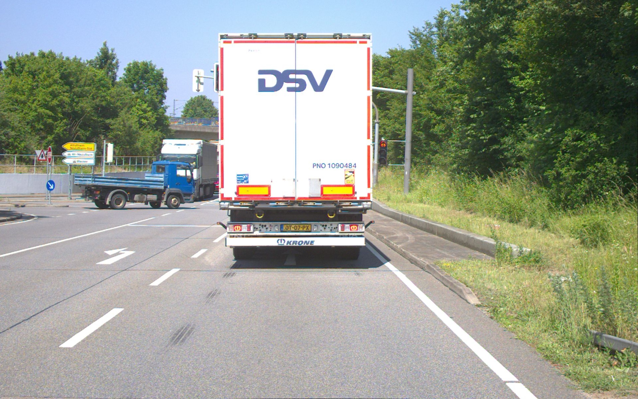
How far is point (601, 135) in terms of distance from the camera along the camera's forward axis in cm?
2391

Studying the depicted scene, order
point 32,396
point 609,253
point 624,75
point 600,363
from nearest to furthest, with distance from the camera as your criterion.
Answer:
point 32,396, point 600,363, point 609,253, point 624,75

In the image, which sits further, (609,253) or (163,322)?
(609,253)

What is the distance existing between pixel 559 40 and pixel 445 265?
11646 millimetres

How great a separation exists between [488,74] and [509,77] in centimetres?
321

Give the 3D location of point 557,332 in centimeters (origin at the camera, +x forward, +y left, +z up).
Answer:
(1108, -234, -132)

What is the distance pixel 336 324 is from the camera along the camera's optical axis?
11.8 meters

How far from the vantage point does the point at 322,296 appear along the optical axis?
14.8 meters

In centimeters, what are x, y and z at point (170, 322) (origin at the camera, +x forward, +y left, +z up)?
(1195, 153, -132)

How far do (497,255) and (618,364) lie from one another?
1205 cm

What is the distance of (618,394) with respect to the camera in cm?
798

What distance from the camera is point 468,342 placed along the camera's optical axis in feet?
34.9

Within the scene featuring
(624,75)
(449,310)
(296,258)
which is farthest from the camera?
(624,75)

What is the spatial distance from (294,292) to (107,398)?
24.6 feet

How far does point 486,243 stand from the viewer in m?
22.6

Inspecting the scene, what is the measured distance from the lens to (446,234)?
2938cm

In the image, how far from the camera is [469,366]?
361 inches

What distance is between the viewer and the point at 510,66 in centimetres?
3710

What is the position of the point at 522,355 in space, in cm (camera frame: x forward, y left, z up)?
(993, -179, -139)

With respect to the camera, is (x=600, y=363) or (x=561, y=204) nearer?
(x=600, y=363)

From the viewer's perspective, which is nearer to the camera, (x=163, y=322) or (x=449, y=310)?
(x=163, y=322)

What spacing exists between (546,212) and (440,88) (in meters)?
31.1

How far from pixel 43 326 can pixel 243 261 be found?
31.1ft
